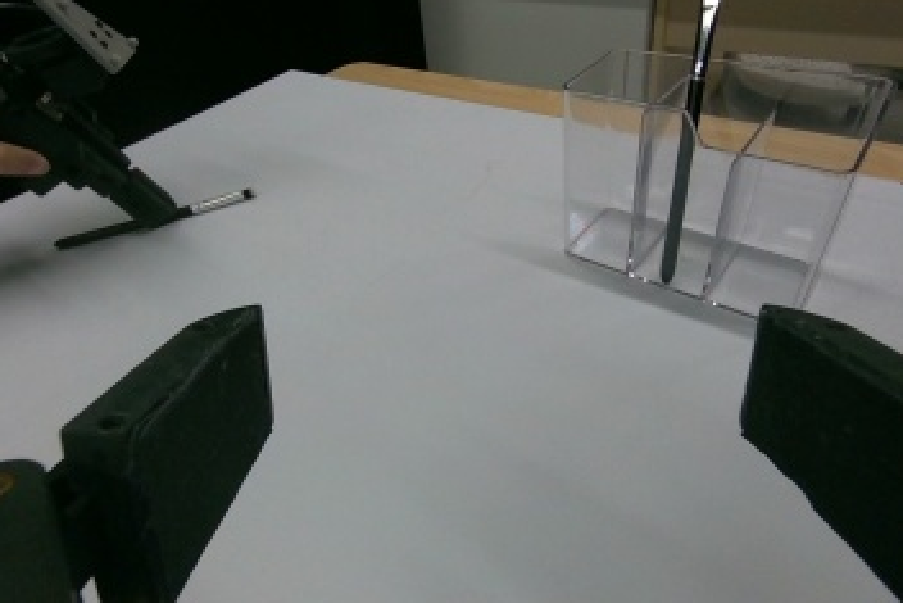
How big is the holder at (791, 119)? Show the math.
Actual size ≈ 12.5 cm
Edges: (564, 169), (845, 198)
Apparent size = √((845 − 564)² + (198 − 169)²) = 282 px
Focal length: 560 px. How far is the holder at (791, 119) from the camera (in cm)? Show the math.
Distance = focal length × actual size ÷ apparent size = 560 × 12.5 ÷ 282 = 24.8 cm
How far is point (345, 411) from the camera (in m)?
0.262
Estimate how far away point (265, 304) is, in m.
0.333
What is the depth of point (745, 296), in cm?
27.1
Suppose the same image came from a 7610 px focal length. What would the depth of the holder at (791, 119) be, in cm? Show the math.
Distance = focal length × actual size ÷ apparent size = 7610 × 12.5 ÷ 282 = 337.3 cm
